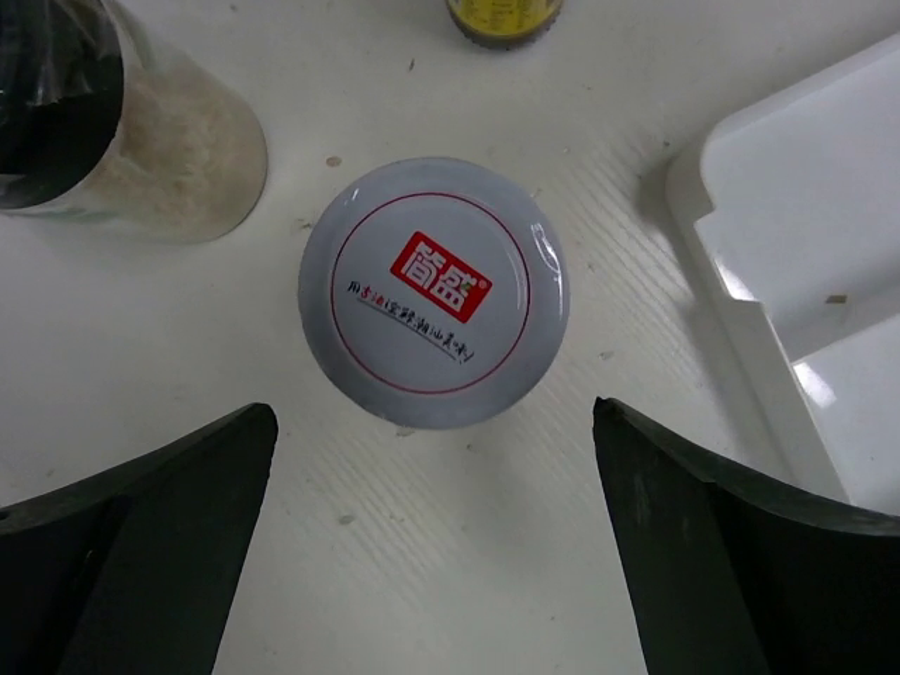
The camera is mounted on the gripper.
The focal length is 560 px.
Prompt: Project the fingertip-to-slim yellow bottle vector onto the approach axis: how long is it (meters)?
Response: 0.119 m.

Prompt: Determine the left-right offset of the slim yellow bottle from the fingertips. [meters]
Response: 0.022 m to the right.

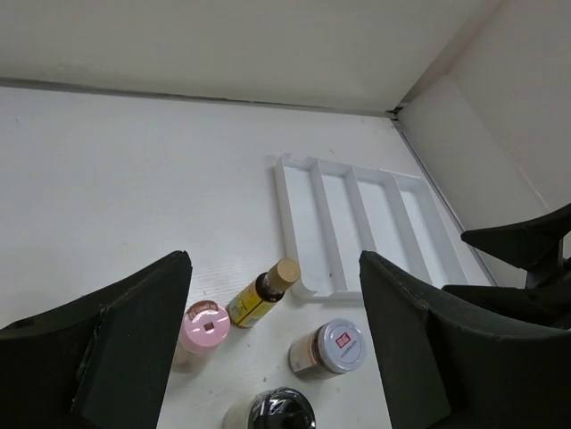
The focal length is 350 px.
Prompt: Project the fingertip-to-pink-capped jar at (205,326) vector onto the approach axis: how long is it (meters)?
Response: 0.052 m.

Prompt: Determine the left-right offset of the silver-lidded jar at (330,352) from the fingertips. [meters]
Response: 0.054 m to the right.

